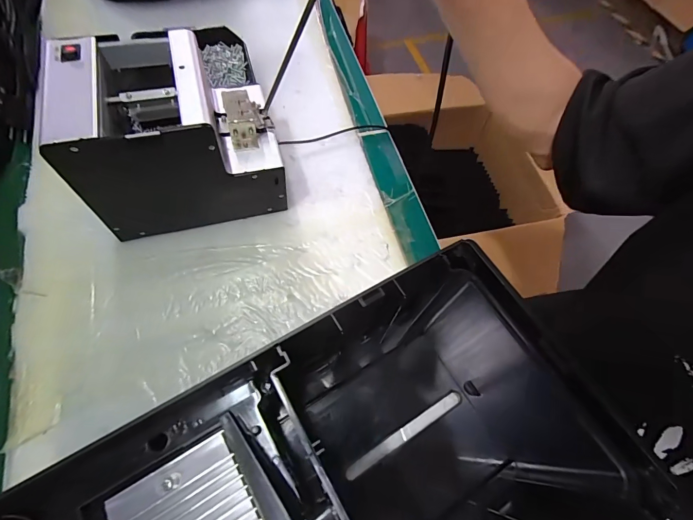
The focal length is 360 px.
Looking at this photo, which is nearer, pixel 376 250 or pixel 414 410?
pixel 414 410

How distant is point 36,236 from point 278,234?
0.25 metres

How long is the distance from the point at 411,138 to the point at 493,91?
730mm

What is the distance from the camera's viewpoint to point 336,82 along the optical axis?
20.78 inches

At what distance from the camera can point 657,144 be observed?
24.6 centimetres

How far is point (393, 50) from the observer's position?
1.71m

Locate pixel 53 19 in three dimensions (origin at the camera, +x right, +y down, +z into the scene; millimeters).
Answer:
(-458, -375, 562)

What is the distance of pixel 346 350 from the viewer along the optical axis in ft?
1.12

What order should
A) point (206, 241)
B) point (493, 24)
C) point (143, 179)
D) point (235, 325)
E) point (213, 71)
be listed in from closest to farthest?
1. point (493, 24)
2. point (143, 179)
3. point (235, 325)
4. point (206, 241)
5. point (213, 71)

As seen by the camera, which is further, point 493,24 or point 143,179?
point 143,179

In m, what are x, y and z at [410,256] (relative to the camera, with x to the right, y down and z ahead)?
(0.073, -0.004, 0.413)

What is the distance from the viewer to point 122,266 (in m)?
0.37

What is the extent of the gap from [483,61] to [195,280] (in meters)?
0.33

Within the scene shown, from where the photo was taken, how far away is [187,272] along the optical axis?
14.80 inches

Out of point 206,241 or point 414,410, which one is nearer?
point 414,410

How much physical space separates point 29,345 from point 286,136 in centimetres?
34.9

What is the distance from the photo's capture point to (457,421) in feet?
1.08

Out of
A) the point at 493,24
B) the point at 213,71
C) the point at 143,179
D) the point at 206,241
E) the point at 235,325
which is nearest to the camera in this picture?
the point at 493,24

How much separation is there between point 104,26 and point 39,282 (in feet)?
1.40

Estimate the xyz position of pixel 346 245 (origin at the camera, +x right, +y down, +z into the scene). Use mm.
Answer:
(0, -16, 406)

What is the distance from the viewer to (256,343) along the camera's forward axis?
1.142ft

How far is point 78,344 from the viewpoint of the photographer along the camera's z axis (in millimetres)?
336

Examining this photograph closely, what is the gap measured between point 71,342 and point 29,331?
0.04 metres
